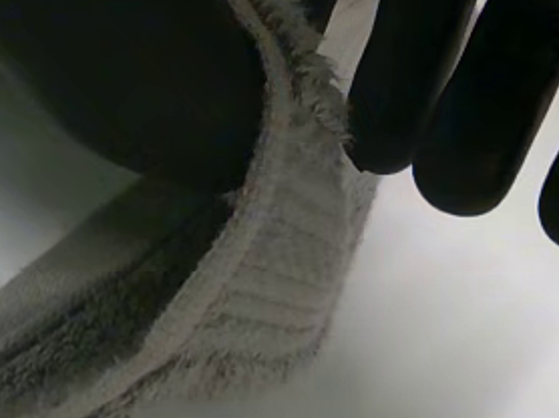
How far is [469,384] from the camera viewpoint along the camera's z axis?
0.314 m

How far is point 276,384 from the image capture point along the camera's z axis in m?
0.280

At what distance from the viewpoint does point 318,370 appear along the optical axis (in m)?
0.290

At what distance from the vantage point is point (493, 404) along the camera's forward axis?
1.022ft

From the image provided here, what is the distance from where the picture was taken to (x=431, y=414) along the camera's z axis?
297 mm

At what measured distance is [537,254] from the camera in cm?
38.4

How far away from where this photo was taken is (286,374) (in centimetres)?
28.4

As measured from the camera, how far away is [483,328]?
33.7cm

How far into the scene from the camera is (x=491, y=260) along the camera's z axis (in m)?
0.368
